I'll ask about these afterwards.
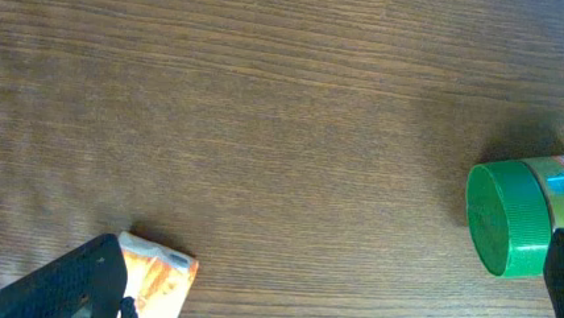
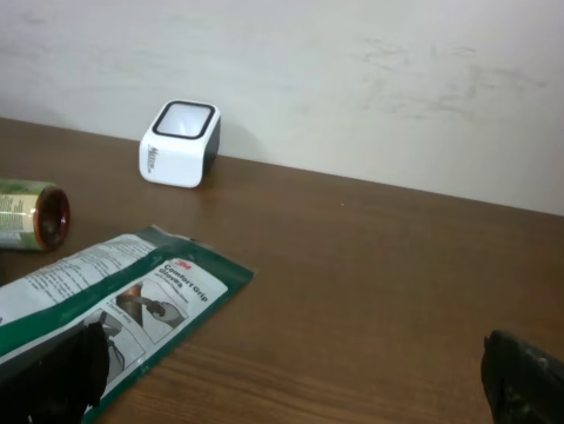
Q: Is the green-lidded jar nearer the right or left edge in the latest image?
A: left
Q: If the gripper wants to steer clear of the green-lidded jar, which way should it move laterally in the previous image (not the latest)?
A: left
